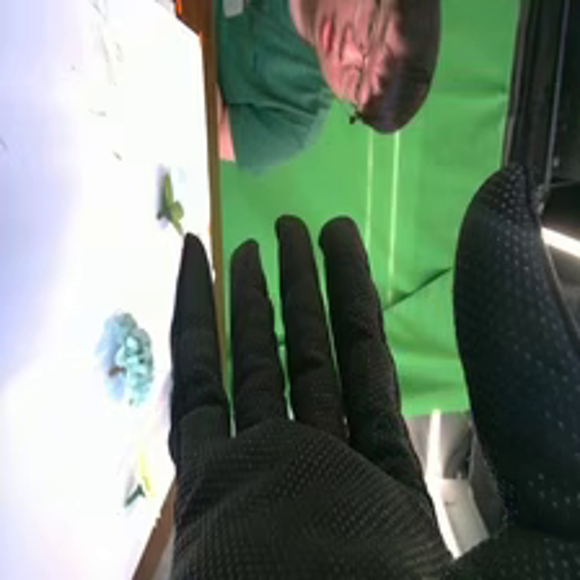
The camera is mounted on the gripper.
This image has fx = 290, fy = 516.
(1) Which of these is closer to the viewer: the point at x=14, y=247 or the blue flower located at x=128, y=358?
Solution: the point at x=14, y=247
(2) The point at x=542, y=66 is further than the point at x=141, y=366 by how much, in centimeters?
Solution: 213.5 cm
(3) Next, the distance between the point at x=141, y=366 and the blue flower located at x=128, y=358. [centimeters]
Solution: 1.0 cm
